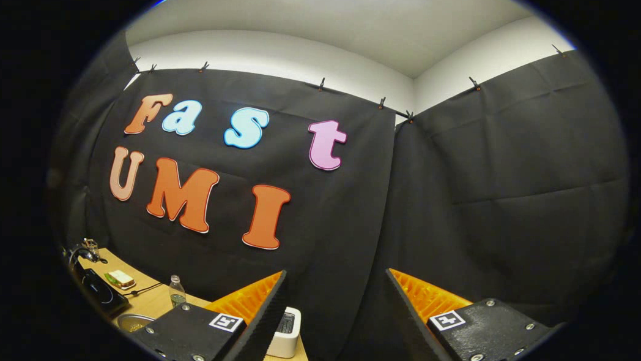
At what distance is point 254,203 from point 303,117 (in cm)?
49.3

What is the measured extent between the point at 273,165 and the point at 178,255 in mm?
657

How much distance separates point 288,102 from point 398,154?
646 millimetres

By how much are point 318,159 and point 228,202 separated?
44.0 centimetres

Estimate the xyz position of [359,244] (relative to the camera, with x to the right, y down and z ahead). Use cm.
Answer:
(17.3, 32.2, 81.4)

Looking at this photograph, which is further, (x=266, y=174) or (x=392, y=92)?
(x=392, y=92)

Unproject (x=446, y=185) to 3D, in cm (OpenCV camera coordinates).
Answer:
(47.6, 1.8, 62.7)

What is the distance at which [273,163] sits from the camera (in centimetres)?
80.3

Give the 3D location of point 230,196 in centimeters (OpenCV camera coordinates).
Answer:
(-37.9, 7.2, 75.4)

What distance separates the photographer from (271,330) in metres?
0.08

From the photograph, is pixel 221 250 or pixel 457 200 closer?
pixel 457 200

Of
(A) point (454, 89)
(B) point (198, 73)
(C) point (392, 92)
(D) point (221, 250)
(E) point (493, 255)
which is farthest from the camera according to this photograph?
(C) point (392, 92)

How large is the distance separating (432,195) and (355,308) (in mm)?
692

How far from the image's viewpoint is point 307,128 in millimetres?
871

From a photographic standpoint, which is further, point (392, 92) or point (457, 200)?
point (392, 92)

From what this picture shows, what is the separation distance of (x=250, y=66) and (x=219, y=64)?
0.34 m

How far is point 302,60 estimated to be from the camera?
1.60 m

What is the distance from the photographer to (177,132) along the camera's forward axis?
2.390ft

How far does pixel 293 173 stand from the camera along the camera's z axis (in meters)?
0.82

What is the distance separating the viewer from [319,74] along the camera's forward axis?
63.95 inches

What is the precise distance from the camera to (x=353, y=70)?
5.645 feet

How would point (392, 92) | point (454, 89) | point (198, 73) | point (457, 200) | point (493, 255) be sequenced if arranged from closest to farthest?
point (493, 255)
point (457, 200)
point (198, 73)
point (454, 89)
point (392, 92)

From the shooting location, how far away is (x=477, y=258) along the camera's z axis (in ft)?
1.31
